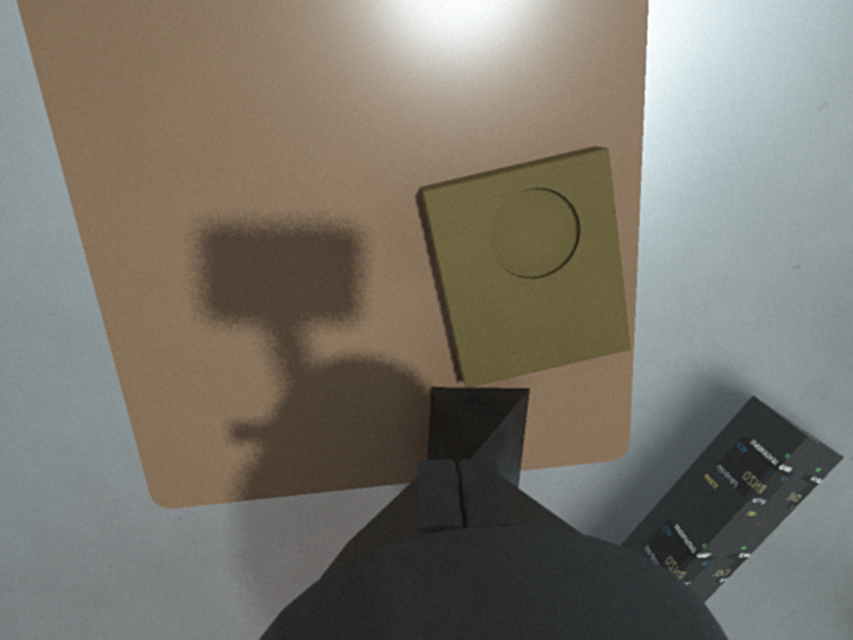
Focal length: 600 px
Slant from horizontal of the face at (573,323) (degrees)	0°
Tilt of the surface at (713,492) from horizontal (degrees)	90°
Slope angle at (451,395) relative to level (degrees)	90°
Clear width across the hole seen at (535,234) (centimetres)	3 cm
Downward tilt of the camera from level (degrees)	70°
